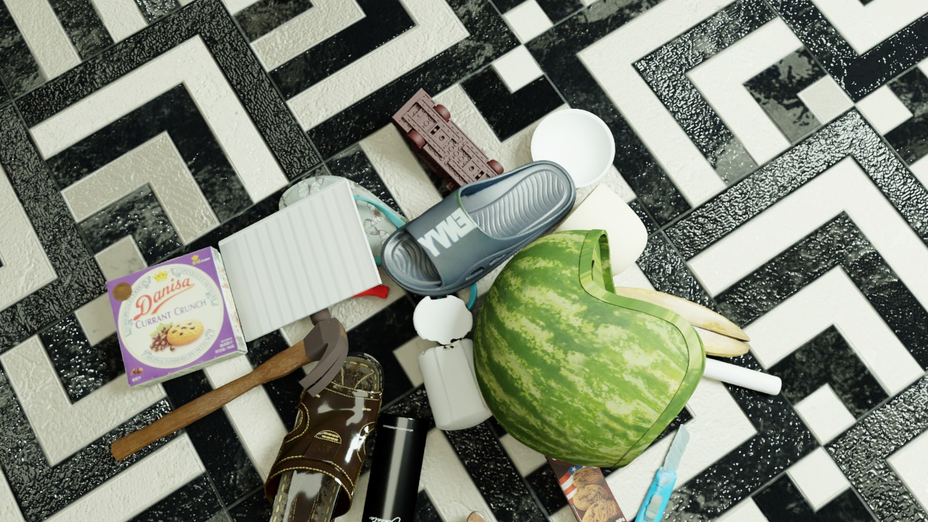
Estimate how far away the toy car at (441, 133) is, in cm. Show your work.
Edges: (413, 95), (492, 177)
Real size ≈ 15.3 cm
Size in pixels = √((492 − 413)² + (177 − 95)²) = 114 px
Focal length ≈ 670 px
Depth = focal length × real size ÷ size in pixels = 670 × 15.3 ÷ 114 = 89.9 cm
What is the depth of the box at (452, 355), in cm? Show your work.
Edges: (437, 299), (463, 429)
Real size ≈ 16.4 cm
Size in pixels = √((463 − 437)² + (429 − 299)²) = 133 px
Depth = focal length × real size ÷ size in pixels = 670 × 16.4 ÷ 133 = 82.6 cm
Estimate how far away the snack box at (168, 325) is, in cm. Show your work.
Edges: (117, 336), (232, 298)
Real size ≈ 15.8 cm
Size in pixels = √((232 − 117)² + (336 − 298)²) = 121 px
Depth = focal length × real size ÷ size in pixels = 670 × 15.8 ÷ 121 = 87.5 cm
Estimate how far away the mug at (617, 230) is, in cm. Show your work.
Edges: (576, 207), (634, 263)
Real size ≈ 10.3 cm
Size in pixels = √((634 − 576)² + (263 − 207)²) = 81 px
Depth = focal length × real size ÷ size in pixels = 670 × 10.3 ÷ 81 = 85.2 cm
